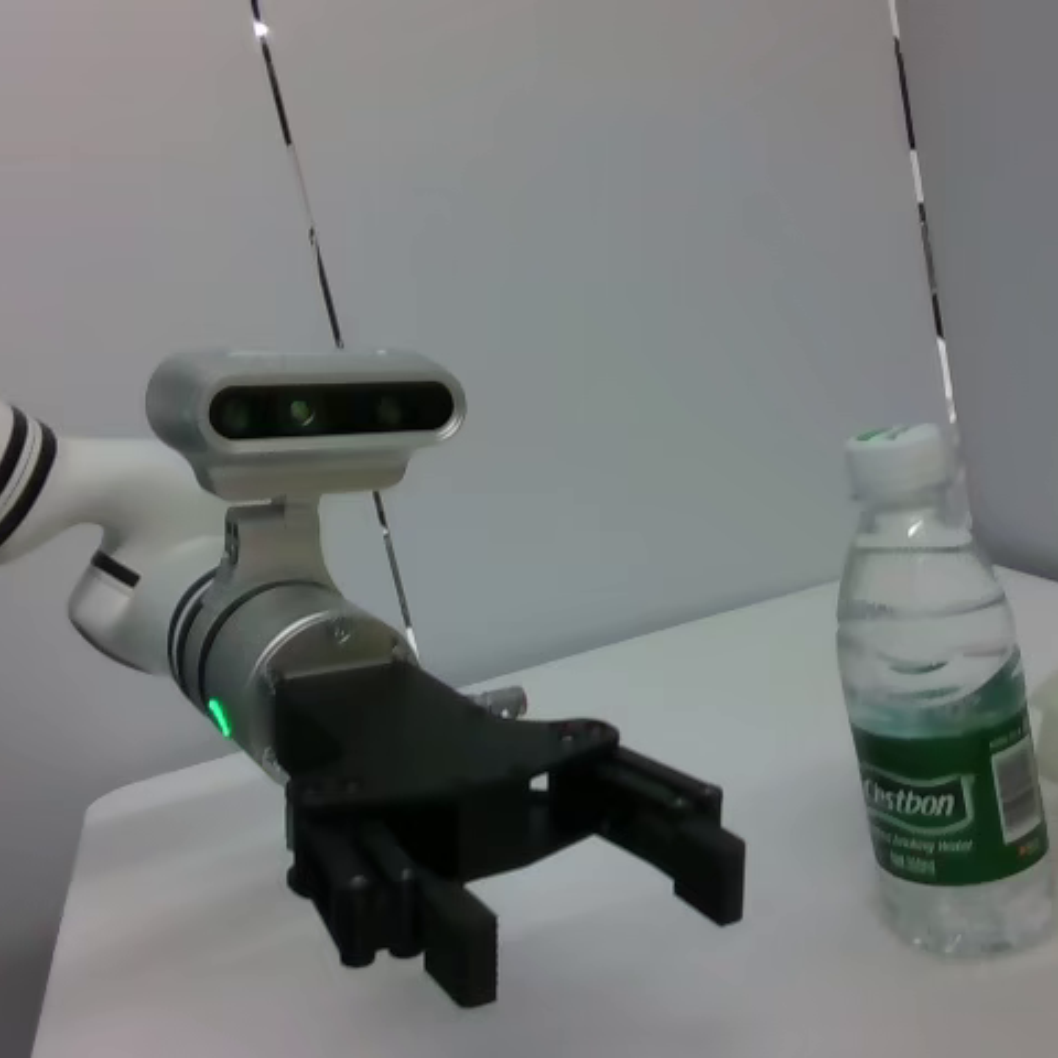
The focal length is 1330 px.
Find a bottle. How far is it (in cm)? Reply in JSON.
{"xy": [926, 649], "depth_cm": 42.9}
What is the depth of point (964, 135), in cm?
84.4
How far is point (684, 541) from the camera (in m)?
0.918
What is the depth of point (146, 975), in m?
0.567
